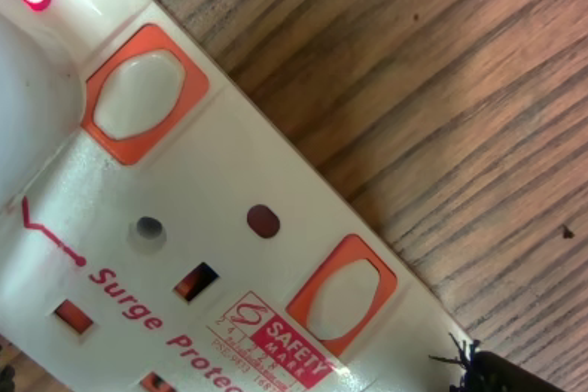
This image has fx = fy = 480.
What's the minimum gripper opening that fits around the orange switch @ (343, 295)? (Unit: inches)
0.8 inches, roughly.
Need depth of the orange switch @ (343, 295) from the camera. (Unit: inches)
I'd estimate 3.7 inches.
